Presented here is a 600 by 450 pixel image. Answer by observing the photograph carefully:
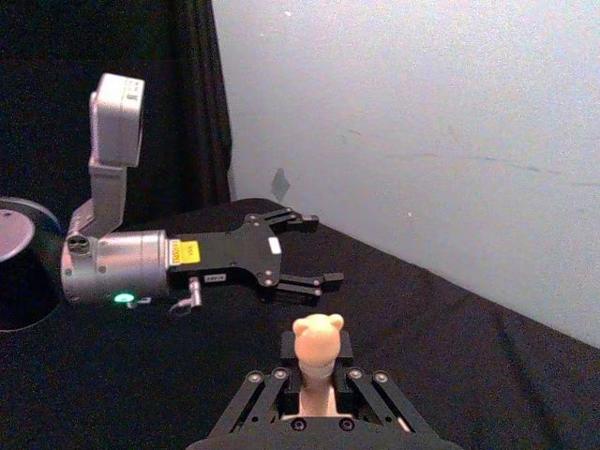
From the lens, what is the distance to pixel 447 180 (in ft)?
1.60

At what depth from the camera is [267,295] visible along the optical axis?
0.31 m

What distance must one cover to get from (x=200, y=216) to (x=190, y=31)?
0.42 meters

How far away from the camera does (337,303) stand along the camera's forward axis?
47.9cm

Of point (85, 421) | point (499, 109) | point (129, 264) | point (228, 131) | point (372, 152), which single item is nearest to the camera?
point (129, 264)

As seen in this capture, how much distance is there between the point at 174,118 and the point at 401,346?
2.412 ft

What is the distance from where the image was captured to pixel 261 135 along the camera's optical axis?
2.677 feet

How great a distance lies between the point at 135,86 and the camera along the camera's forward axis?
21.3 cm

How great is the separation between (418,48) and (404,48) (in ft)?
0.07

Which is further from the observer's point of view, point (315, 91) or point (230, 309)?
point (315, 91)

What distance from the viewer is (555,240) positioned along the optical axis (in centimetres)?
40.4

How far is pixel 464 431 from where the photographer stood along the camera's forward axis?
12.03 inches

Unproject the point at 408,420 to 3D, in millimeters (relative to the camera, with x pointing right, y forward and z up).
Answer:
(34, 111, -59)

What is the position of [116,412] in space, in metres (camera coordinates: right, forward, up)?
(-0.162, 0.328, -0.168)

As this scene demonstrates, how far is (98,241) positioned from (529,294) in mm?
468

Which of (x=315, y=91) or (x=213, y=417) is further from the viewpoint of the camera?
(x=315, y=91)

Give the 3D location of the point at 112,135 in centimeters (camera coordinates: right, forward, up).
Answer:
(-10.3, 20.5, 5.0)

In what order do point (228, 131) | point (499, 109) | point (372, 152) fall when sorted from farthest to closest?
1. point (228, 131)
2. point (372, 152)
3. point (499, 109)

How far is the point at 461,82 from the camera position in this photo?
0.44 metres

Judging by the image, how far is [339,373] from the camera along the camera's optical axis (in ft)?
0.45

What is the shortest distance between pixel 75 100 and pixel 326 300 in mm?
656

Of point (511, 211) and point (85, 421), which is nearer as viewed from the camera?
point (85, 421)

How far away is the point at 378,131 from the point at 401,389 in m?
0.37
